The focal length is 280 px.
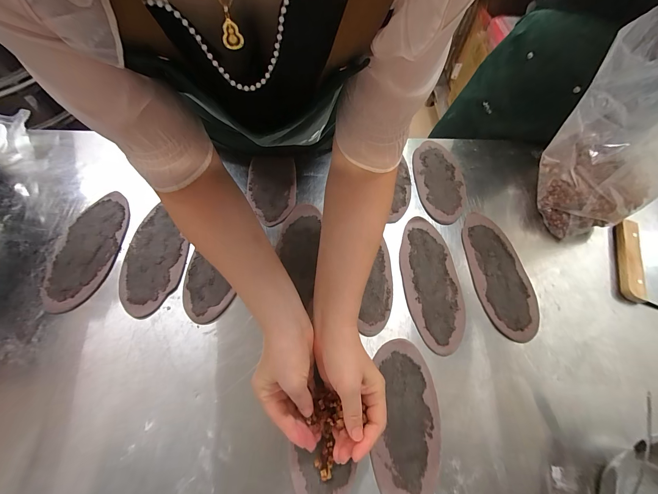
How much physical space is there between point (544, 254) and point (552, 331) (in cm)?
13.3

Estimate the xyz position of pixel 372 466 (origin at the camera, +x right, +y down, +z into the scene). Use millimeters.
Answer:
(51, 259, 336)

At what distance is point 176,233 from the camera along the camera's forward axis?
45.8 centimetres

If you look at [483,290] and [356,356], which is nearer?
[356,356]

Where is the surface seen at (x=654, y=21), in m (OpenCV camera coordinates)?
(0.391, -0.271, 0.342)

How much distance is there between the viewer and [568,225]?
0.478 metres

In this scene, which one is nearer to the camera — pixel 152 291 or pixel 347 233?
pixel 347 233

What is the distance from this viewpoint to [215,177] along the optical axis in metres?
0.334

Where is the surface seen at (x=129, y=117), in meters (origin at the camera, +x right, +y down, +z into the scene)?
(-0.168, -0.109, 0.239)

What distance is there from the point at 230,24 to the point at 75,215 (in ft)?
1.479

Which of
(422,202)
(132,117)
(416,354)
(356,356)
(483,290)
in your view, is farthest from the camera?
(422,202)

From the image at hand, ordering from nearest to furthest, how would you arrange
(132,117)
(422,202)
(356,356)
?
(132,117) < (356,356) < (422,202)

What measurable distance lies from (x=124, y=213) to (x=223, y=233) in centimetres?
27.9

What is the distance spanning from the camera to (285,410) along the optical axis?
12.40 inches

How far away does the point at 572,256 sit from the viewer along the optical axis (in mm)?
487

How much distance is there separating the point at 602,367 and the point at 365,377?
1.181ft

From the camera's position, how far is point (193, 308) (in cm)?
40.8

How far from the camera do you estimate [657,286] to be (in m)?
0.457

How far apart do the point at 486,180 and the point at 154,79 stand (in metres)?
0.551

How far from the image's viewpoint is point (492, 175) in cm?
56.0

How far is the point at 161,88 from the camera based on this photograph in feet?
0.833

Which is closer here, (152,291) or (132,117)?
(132,117)

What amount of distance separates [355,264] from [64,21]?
11.54 inches
